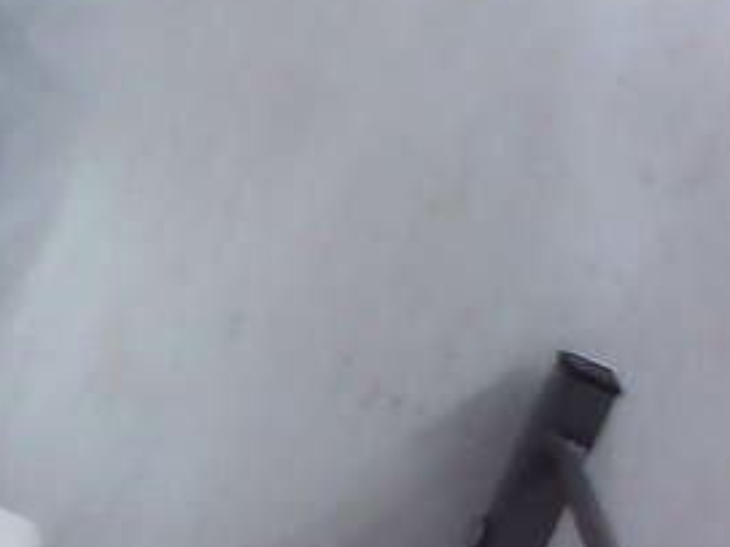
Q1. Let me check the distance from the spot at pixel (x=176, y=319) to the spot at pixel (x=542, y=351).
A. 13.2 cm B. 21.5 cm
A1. A. 13.2 cm

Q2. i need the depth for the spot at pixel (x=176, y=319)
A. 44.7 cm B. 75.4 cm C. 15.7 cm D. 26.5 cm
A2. A. 44.7 cm

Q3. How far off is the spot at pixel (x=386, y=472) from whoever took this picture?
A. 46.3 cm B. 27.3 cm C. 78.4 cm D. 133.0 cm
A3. A. 46.3 cm

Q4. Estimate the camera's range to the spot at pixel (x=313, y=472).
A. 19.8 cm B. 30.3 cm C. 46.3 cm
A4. C. 46.3 cm

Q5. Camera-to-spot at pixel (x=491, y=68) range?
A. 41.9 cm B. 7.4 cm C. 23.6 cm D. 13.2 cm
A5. A. 41.9 cm

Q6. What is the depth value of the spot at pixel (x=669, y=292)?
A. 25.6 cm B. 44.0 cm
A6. B. 44.0 cm

